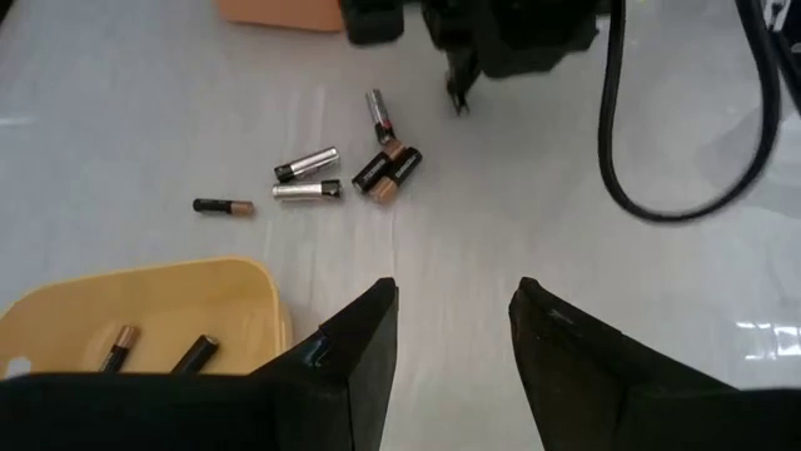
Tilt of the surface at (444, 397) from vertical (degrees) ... 90
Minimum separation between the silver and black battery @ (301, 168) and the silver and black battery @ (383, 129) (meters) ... 0.033
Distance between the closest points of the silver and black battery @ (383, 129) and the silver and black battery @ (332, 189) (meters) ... 0.047
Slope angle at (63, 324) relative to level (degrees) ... 78
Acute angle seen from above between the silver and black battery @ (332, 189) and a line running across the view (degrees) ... 1
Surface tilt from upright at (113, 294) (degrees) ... 13
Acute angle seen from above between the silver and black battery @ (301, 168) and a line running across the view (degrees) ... 26
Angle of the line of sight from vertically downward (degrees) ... 24
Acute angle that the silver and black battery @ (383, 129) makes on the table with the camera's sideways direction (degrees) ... 74
